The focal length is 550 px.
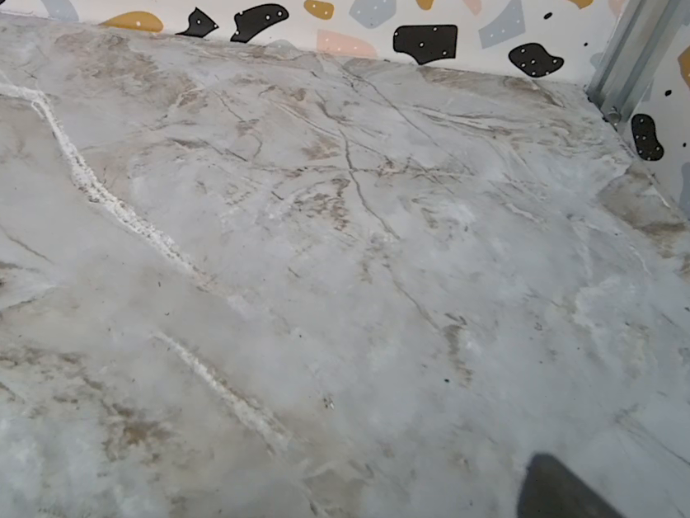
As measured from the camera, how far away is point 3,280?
231 mm

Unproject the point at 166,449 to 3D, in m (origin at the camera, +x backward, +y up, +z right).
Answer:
(-0.205, -0.064, -0.066)

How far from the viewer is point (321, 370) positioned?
24.3cm

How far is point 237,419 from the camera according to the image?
0.717ft

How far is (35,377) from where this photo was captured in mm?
208

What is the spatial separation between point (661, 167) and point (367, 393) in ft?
1.23

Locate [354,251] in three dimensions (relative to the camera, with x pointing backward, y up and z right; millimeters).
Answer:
(-295, 5, 2)

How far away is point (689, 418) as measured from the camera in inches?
10.72

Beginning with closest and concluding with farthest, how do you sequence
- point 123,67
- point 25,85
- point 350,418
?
1. point 350,418
2. point 25,85
3. point 123,67

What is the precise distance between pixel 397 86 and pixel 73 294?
0.29 metres

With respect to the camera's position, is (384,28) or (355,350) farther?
(384,28)

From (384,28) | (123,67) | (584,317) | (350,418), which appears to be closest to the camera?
(350,418)

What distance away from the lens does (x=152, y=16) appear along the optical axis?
17.52 inches

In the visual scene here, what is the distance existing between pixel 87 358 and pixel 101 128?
0.517 ft

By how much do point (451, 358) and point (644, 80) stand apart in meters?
0.37

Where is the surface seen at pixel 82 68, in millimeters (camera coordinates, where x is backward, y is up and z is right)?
(-359, 127, -189)

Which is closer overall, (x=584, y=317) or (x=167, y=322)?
(x=167, y=322)

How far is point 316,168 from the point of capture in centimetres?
33.6

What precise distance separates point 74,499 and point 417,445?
0.12 m

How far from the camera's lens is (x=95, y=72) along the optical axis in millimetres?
358

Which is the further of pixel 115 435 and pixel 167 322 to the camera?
pixel 167 322

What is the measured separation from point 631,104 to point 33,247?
495mm

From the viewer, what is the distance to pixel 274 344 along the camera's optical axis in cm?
24.5
